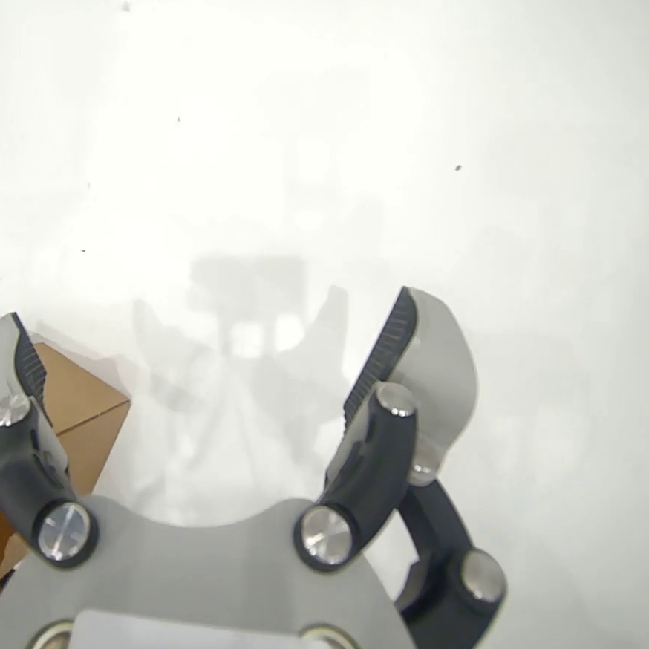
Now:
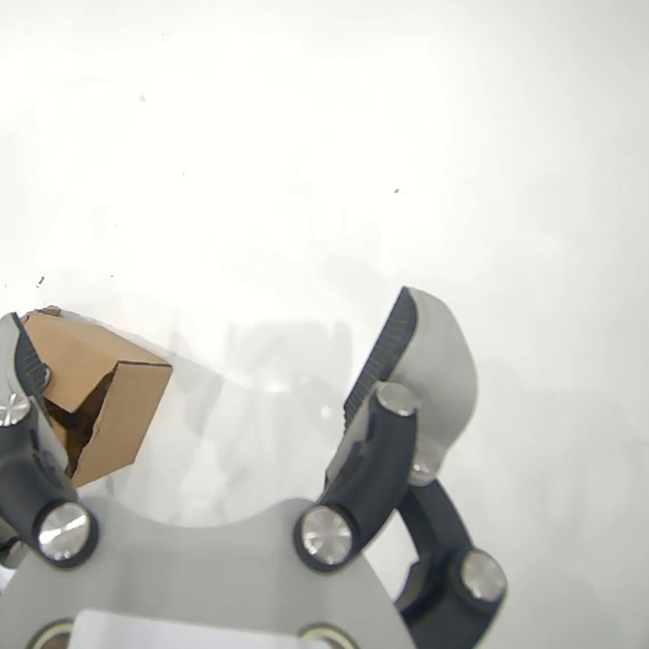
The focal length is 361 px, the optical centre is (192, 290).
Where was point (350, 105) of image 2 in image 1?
[410, 39]
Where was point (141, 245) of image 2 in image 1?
[123, 211]
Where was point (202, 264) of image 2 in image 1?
[201, 243]
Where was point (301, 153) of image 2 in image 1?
[340, 100]
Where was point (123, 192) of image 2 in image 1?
[101, 137]
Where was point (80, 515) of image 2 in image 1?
on the gripper
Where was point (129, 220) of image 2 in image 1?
[108, 176]
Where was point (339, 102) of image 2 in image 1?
[396, 33]
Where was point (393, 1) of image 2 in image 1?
out of view
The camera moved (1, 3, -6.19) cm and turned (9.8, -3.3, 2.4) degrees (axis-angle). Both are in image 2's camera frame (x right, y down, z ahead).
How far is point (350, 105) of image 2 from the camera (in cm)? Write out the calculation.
In image 1: (410, 39)
Lens distortion: too large to triangulate
Depth: about 28.8 cm
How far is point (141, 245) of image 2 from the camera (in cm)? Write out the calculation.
In image 1: (123, 211)
Lens distortion: small
With the camera's turn undone = (123, 211) rotated by (-9.8, 3.3, -2.4) degrees = (144, 277)
Parallax in y = 277 - 245 = 32 px
Pixels from centre = 277 - 290 = -13 px
Depth = (focal length * move down - pixels from centre * move ahead) / parallax = (361 * 3 - (-13) * (-6.19)) / 32 = (1083 - 80.47) / 32 = 1002.53 / 32 = 31.3 cm
